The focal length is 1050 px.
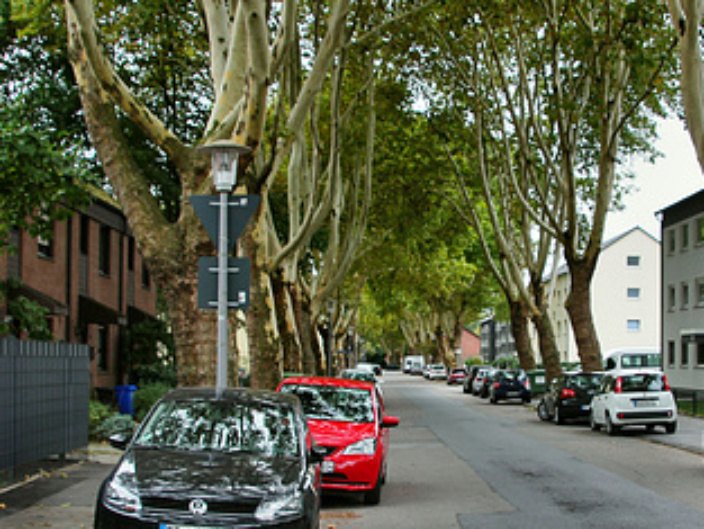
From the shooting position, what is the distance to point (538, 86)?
31.0 meters

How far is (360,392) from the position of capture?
14.4 meters

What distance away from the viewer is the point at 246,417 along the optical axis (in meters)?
9.02

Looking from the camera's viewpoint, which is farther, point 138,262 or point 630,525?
point 138,262

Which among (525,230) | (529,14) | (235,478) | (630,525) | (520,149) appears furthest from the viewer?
(525,230)

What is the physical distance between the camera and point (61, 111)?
2979cm

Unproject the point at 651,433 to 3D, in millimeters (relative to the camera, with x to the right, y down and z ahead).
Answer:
(7549, 4250, 25723)

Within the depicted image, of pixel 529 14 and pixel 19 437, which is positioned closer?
pixel 19 437

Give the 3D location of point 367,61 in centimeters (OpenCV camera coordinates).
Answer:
(47, -557, 2943)

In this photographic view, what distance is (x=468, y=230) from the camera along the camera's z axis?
164ft

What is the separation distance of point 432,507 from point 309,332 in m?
22.9

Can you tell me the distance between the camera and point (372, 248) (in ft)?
163

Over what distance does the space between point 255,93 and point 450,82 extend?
21392 millimetres

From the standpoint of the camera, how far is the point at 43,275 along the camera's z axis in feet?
88.8

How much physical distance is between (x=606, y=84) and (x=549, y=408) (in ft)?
32.4

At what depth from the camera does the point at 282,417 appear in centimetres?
912

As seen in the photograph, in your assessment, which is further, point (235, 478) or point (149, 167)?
point (149, 167)

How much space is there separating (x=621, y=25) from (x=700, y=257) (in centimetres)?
2163

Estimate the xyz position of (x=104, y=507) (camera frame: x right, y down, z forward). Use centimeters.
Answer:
(-178, 176, 768)

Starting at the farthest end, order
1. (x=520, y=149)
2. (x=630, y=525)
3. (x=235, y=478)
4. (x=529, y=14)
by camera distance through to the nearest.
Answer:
(x=520, y=149), (x=529, y=14), (x=630, y=525), (x=235, y=478)

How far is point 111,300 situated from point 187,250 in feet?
72.5

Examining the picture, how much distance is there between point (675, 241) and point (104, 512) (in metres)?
43.7

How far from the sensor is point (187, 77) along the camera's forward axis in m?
29.3
